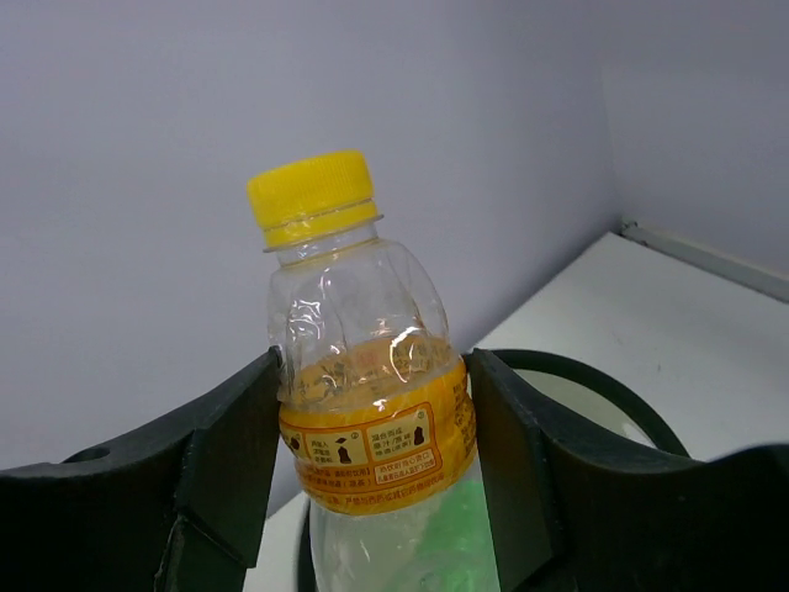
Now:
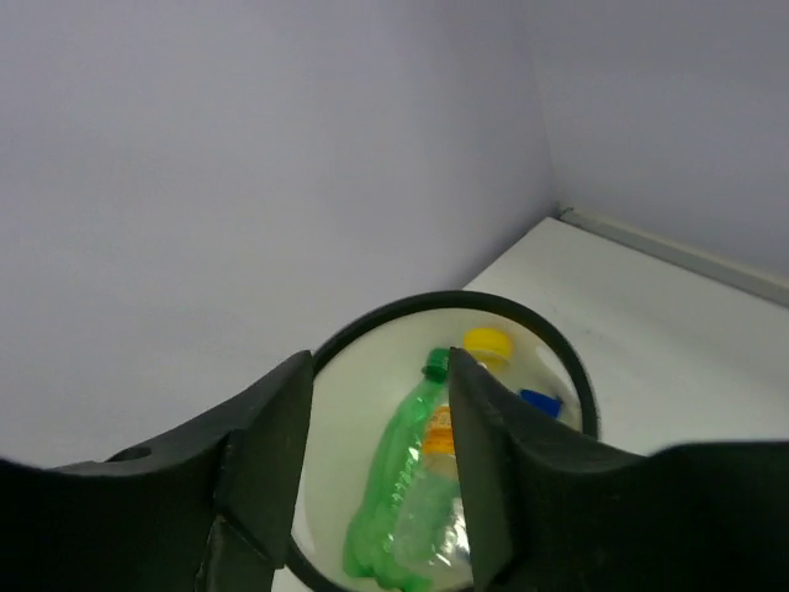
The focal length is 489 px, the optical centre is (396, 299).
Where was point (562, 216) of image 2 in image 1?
[625, 231]
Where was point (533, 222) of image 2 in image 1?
[591, 239]
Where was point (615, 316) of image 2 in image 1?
[690, 352]
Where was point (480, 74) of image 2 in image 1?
[537, 79]
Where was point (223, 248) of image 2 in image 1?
[257, 277]
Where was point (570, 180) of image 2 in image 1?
[634, 193]
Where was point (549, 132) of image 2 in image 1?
[612, 140]
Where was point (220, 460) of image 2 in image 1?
on the gripper
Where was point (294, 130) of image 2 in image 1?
[332, 148]
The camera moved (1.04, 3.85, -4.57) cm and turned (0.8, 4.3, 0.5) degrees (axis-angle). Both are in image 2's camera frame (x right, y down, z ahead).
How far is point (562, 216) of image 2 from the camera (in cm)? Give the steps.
Match in image 1: (625, 231)
Lens distortion: small
Corrected for the turn = (625, 231) rotated by (-0.8, -4.3, -0.5) degrees = (581, 238)
Parallax in y = 238 - 216 = 22 px
Pixels from centre = 238 - 299 = -61 px
Depth = (focal length * move down - pixels from centre * move ahead) / parallax = (489 * 3.85 - (-61) * (-4.57)) / 22 = (1882.65 - 278.77) / 22 = 1603.88 / 22 = 72.9 cm
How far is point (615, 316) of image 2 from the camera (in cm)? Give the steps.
Match in image 1: (690, 352)
Lens distortion: small
Corrected for the turn = (690, 352) rotated by (-0.8, -4.3, -0.5) degrees = (643, 354)
Parallax in y = 354 - 316 = 38 px
Pixels from centre = 354 - 299 = 55 px
Depth = (focal length * move down - pixels from centre * move ahead) / parallax = (489 * 3.85 - 55 * (-4.57)) / 38 = (1882.65 - (-251.35)) / 38 = 2134 / 38 = 56.2 cm
